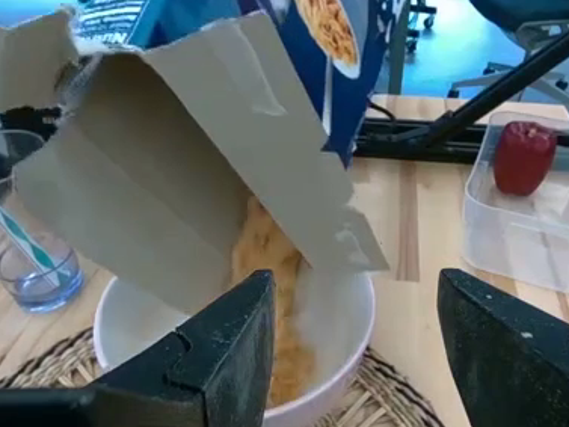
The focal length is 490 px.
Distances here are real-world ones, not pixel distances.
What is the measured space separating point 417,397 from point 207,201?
22.0cm

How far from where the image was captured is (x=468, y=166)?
622 millimetres

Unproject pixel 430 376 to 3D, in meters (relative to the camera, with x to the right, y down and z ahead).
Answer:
(0.118, 0.132, 0.389)

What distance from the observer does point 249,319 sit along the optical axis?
0.080m

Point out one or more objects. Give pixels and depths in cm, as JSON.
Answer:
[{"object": "bowl", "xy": [331, 331], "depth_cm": 37.2}]

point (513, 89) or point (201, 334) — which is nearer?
point (201, 334)

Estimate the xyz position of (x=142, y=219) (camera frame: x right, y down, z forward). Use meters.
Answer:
(-0.074, 0.003, 0.262)

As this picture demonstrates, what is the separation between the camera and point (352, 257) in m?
0.287

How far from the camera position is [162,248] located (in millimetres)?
278

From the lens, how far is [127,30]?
7.31 inches

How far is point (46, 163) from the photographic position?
0.719ft

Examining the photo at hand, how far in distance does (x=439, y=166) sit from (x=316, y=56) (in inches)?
14.75

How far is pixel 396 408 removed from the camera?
364 millimetres

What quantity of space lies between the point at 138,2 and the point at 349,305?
9.59 inches

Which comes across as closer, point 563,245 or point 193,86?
point 193,86

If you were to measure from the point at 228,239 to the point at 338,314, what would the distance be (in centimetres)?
10.8

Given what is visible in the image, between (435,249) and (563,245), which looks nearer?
(563,245)

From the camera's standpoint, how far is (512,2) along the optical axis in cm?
224.9
